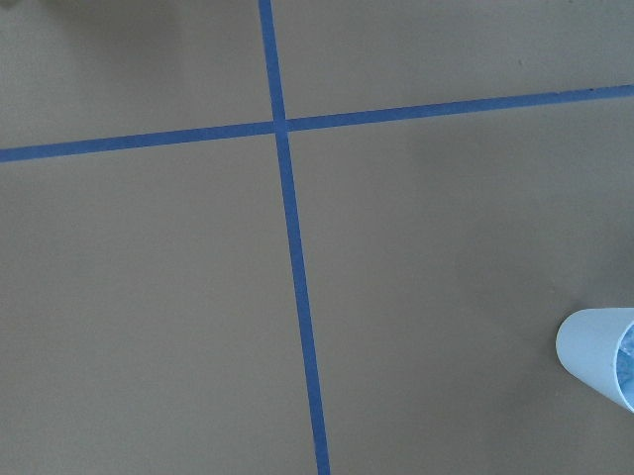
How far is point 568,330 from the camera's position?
0.379m

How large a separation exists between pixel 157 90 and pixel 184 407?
25.6 cm

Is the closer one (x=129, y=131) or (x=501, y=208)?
(x=129, y=131)

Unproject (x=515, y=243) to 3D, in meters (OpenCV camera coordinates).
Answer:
(0.169, 0.003, 0.394)

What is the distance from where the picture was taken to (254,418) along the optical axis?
376 mm

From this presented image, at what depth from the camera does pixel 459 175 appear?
0.390 m

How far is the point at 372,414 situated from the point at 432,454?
0.204 feet

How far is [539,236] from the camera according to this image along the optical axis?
0.395m

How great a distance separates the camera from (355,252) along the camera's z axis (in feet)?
1.258

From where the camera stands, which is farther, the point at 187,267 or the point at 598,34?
the point at 598,34

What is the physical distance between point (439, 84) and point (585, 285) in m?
0.215

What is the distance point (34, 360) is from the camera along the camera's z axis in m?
0.362

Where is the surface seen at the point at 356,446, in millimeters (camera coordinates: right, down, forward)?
(32, 172, 383)

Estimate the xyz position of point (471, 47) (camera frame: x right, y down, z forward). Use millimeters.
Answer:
(130, -165, 392)

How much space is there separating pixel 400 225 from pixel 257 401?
0.187 m

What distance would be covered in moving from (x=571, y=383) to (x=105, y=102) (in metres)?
0.454

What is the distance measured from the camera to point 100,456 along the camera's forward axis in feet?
1.201

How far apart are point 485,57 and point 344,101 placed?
0.128 meters

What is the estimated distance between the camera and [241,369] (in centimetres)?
37.5

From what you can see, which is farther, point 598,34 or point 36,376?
point 598,34

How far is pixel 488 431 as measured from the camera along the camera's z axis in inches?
15.42
